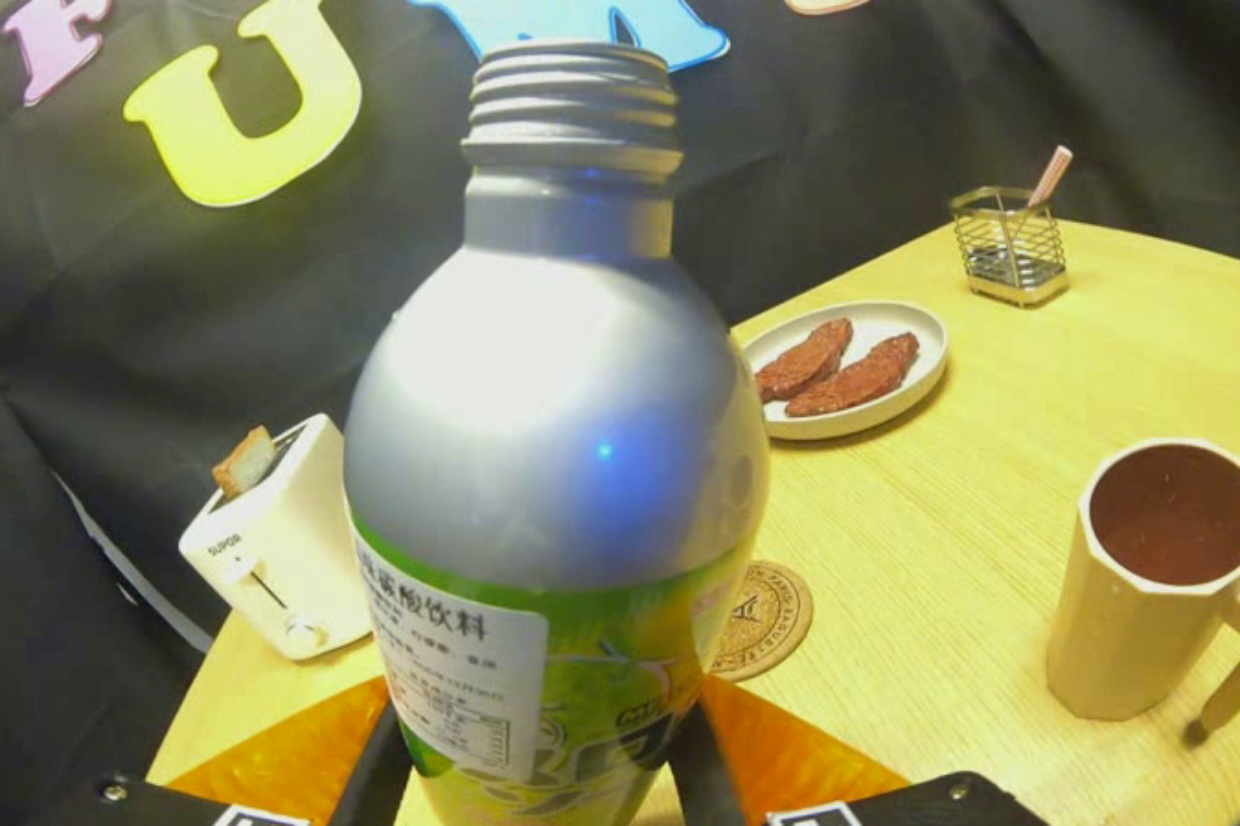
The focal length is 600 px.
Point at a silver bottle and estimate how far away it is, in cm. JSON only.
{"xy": [554, 453], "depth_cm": 6.8}
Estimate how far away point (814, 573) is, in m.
0.323
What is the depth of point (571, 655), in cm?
7.8
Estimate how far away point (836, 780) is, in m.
0.084
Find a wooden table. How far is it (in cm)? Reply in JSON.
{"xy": [968, 582], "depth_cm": 25.5}
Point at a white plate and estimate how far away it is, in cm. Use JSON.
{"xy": [931, 337], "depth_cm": 43.6}
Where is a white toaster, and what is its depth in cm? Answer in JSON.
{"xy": [278, 545], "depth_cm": 39.7}
